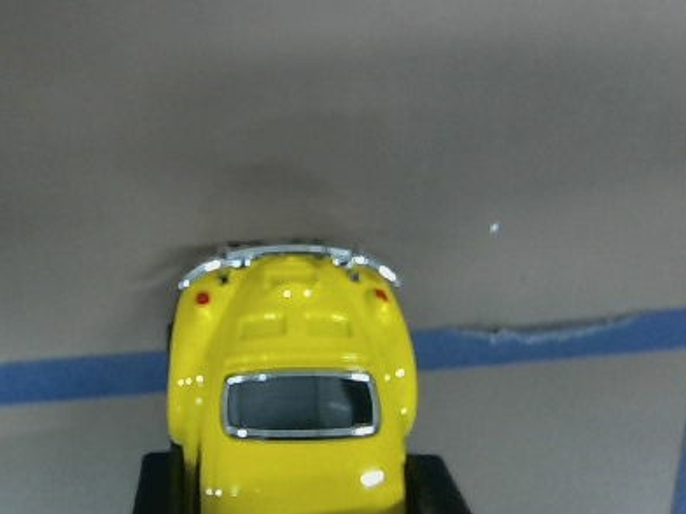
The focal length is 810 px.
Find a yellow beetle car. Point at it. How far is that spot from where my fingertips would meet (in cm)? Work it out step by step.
Where the fingertips would meet: pixel (290, 503), depth ≈ 16.0 cm
Yellow beetle car: pixel (289, 366), depth ≈ 13.3 cm
Ahead = object depth - fingertip depth = 13.3 - 16.0 = -2.7 cm
Right of the fingertips ≈ -0.2 cm
Down from the fingertips ≈ -3.2 cm
Straight-line distance = sqrt(ahead^2 + right^2 + down^2) = sqrt((-2.7)^2 + (-0.2)^2 + (-3.2)^2) = 4.2 cm
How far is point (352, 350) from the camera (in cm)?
13.6
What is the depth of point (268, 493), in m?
0.126
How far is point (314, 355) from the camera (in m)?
0.135
